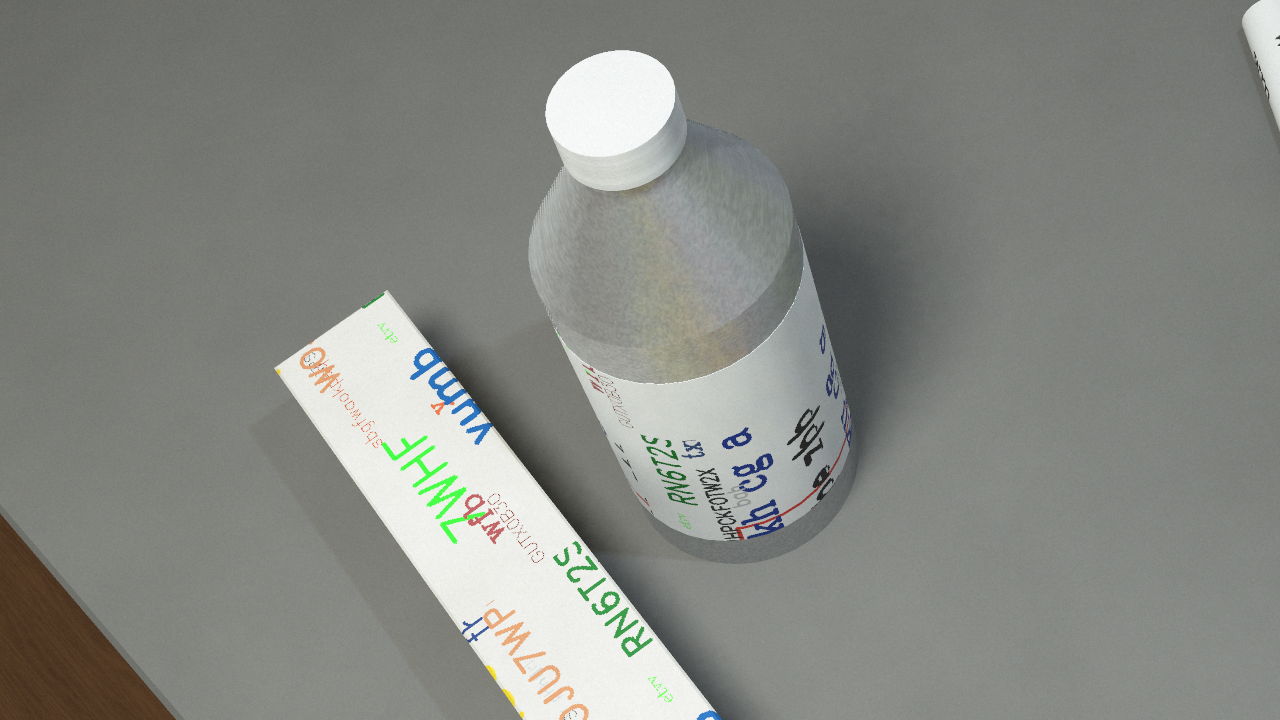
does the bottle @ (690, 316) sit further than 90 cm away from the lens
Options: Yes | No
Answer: No
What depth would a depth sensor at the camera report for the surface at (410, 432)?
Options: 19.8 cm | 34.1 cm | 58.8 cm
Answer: 58.8 cm
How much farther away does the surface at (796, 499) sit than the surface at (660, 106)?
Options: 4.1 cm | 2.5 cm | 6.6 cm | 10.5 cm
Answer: 10.5 cm
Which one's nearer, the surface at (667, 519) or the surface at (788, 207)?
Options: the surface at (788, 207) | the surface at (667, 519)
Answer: the surface at (788, 207)
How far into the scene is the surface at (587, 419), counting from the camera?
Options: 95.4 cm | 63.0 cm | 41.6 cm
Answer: 63.0 cm
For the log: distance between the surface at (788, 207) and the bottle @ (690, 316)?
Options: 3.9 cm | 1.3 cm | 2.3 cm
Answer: 3.9 cm
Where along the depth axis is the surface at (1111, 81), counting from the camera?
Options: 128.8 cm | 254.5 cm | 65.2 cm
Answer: 65.2 cm
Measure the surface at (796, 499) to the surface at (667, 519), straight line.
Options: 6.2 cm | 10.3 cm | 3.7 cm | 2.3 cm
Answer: 3.7 cm
